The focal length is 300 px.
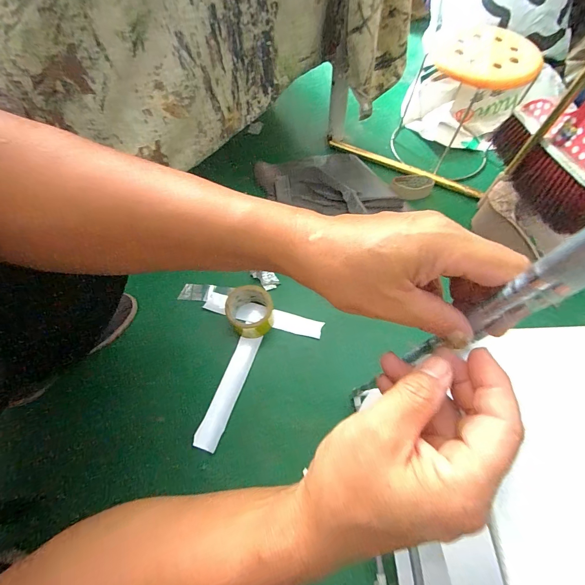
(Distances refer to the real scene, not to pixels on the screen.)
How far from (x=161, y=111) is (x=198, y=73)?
8.6 centimetres

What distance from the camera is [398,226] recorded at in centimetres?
17.2

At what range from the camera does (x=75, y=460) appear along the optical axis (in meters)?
0.483

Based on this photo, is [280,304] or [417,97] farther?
[417,97]

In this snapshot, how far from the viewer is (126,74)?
1.479 ft

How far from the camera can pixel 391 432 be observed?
0.510 ft

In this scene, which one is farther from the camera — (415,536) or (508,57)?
(508,57)

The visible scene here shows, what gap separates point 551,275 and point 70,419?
0.669m

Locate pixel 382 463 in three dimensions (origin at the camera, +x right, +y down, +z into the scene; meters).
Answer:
(0.046, 0.086, 0.150)

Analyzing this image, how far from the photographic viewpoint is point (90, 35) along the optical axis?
1.324 feet

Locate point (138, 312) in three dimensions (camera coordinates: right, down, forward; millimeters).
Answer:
(-333, 44, 640)

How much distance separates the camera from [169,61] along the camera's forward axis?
0.457 m

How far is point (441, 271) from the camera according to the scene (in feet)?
0.553

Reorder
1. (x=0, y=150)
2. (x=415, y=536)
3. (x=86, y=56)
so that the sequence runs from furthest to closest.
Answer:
(x=86, y=56), (x=0, y=150), (x=415, y=536)

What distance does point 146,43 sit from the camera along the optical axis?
0.436 meters

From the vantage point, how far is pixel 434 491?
5.51 inches

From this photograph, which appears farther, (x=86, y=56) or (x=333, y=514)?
(x=86, y=56)

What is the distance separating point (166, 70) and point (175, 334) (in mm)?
468

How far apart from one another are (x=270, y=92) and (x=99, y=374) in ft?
2.209

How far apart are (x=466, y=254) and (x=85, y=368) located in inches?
25.80

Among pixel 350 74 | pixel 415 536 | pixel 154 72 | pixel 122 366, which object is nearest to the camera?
pixel 415 536

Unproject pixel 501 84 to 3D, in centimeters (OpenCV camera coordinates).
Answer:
(45.6, -45.4, 64.8)

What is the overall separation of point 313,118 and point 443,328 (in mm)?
865
